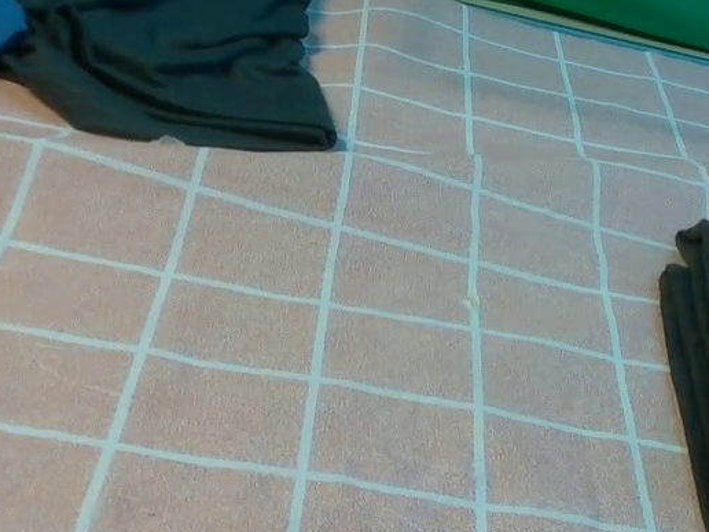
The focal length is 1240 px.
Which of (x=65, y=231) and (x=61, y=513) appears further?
(x=65, y=231)

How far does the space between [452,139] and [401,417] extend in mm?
178

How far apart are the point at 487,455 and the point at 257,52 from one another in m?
0.235

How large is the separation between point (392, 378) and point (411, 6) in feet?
0.958

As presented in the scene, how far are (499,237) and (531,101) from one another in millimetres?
124

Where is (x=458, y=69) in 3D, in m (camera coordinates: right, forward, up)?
(0.046, 0.554, 0.087)

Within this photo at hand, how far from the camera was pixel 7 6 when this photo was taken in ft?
1.544

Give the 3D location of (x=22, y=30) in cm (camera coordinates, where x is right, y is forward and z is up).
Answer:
(-11.7, 46.7, 8.3)

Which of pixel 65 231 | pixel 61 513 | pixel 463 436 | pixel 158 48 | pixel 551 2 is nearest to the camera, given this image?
pixel 61 513

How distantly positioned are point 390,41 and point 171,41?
0.354ft

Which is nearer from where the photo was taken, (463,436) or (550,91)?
(463,436)

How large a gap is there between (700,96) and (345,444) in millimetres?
332

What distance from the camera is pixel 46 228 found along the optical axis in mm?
387

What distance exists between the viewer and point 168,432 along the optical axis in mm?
322

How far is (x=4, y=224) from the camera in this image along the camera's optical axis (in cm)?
38.5

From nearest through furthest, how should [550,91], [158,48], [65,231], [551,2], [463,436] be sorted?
[463,436] < [65,231] < [158,48] < [550,91] < [551,2]

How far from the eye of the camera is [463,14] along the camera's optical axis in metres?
0.608

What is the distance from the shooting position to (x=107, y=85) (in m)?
0.461

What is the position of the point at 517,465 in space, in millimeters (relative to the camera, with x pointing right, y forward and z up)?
(44, 335, -55)

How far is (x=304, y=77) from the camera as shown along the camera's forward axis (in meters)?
0.500

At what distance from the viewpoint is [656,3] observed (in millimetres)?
637

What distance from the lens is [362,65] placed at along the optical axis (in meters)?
0.534

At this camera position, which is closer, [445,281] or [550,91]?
[445,281]
